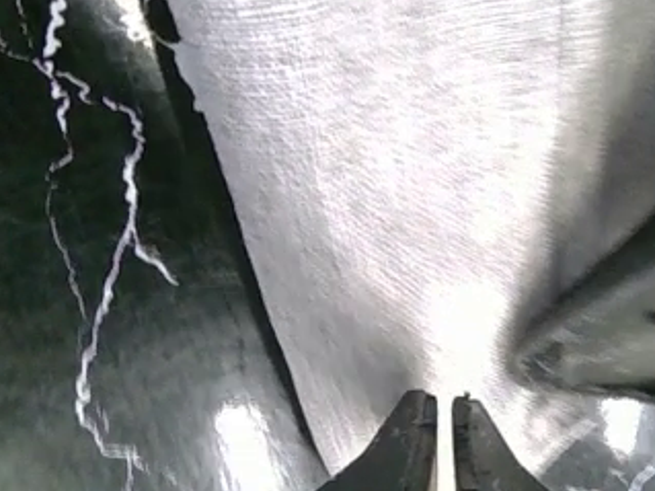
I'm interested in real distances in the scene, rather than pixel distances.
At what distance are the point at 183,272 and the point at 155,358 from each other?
18 millimetres

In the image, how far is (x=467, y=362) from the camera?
0.188 m

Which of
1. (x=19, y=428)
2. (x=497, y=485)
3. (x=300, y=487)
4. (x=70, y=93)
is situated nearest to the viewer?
(x=497, y=485)

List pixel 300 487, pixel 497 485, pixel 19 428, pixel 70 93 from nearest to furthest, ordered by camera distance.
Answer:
1. pixel 497 485
2. pixel 70 93
3. pixel 19 428
4. pixel 300 487

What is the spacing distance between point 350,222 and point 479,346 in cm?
5.2

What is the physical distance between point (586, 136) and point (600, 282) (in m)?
0.033

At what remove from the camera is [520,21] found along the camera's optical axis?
0.151 meters

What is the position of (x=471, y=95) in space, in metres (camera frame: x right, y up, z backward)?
(0.028, 0.029, -0.155)

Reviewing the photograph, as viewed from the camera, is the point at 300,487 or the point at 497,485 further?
the point at 300,487

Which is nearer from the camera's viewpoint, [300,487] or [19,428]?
[19,428]

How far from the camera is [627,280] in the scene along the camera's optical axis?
15.3cm

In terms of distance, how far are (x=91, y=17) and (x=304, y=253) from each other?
0.055 meters

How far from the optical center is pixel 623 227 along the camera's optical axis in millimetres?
188

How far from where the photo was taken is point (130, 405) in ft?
0.512

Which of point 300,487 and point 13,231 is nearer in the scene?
point 13,231

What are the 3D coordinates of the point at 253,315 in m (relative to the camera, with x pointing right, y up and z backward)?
(-0.014, -0.014, -0.158)

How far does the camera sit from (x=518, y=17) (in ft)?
0.495

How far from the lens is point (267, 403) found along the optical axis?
0.555ft

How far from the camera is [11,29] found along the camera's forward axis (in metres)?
0.122

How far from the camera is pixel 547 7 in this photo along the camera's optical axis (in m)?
0.152

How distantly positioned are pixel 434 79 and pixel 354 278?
42mm

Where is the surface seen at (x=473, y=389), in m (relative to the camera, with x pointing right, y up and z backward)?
(0.036, -0.035, -0.193)
